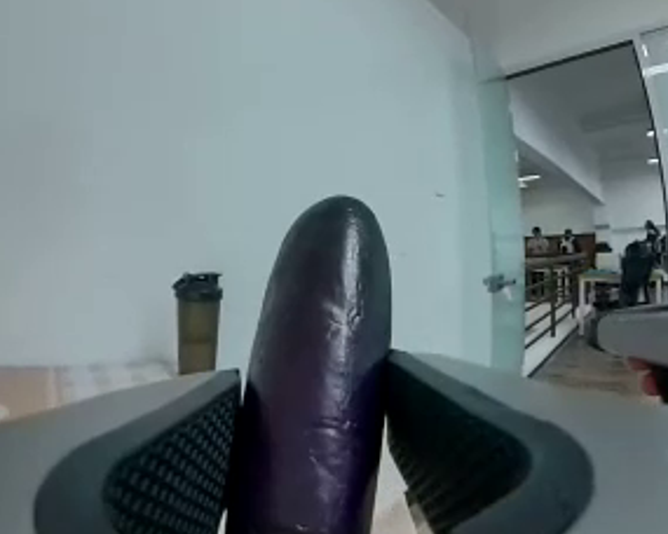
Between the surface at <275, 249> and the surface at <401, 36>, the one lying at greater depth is the surface at <401, 36>.
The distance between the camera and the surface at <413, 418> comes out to 10.6 cm.
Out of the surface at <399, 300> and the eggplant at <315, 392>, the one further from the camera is the surface at <399, 300>.
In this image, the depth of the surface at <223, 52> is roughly 82.6 cm.
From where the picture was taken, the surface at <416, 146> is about 146.6 cm away.
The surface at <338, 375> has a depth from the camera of 10.6 cm.
